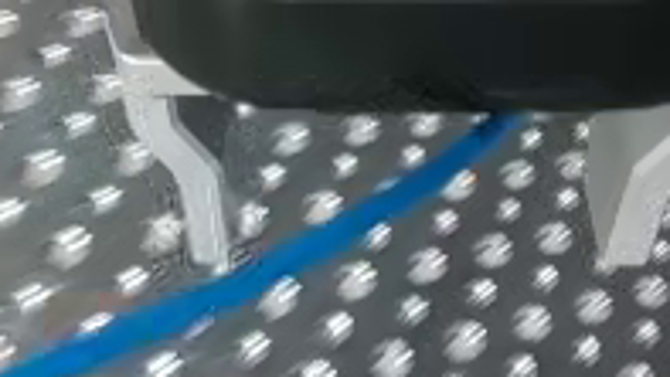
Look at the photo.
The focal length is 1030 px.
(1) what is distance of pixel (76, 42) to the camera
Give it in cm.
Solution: 24.1 cm
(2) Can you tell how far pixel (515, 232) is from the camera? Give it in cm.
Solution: 25.7 cm
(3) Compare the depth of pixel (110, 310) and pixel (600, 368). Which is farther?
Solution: Pixel (600, 368)
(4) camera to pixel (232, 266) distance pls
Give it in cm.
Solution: 21.9 cm
